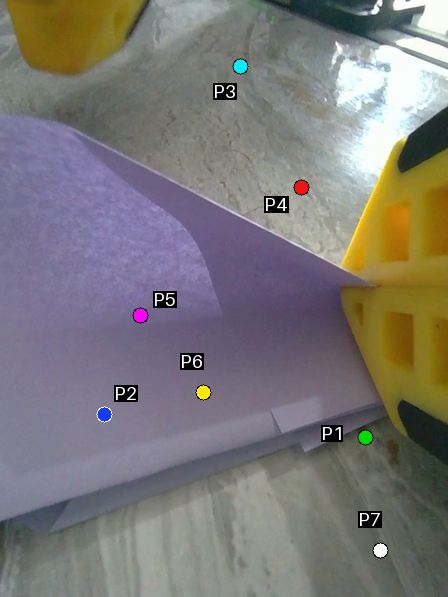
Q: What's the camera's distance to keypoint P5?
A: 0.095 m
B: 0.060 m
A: A
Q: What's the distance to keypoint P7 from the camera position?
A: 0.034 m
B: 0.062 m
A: B
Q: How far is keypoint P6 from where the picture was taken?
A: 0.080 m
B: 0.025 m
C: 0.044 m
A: A
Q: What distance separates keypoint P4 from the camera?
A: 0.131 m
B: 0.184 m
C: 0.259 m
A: A
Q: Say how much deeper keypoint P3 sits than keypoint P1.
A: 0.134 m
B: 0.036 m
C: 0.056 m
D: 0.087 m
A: A
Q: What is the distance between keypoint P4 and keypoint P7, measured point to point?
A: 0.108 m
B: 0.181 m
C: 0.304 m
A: A
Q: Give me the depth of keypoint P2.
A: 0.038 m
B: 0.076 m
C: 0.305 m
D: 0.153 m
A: B
